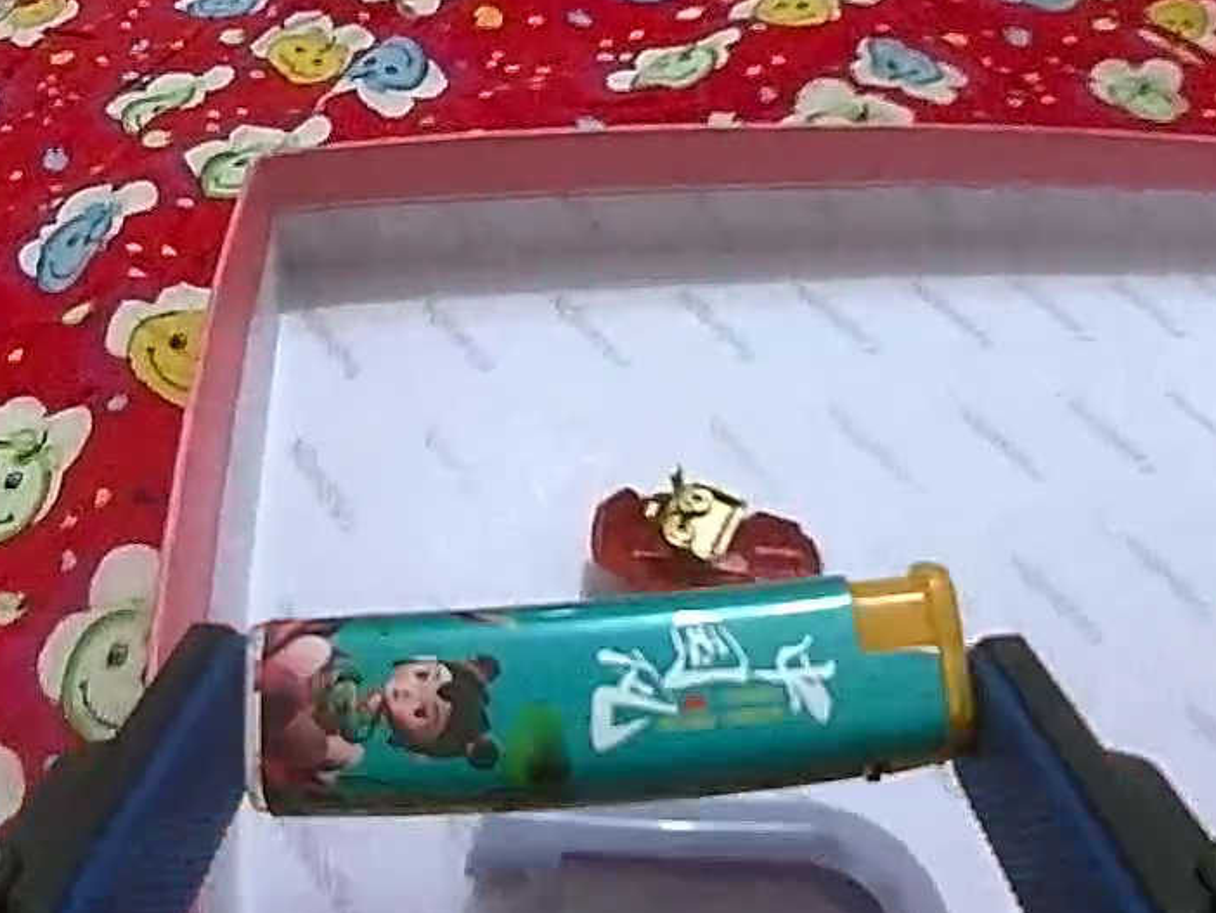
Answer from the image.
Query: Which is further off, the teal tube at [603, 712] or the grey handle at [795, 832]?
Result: The grey handle
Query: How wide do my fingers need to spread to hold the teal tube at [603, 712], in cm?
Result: 2.2 centimetres
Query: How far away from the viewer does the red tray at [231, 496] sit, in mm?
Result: 176 millimetres
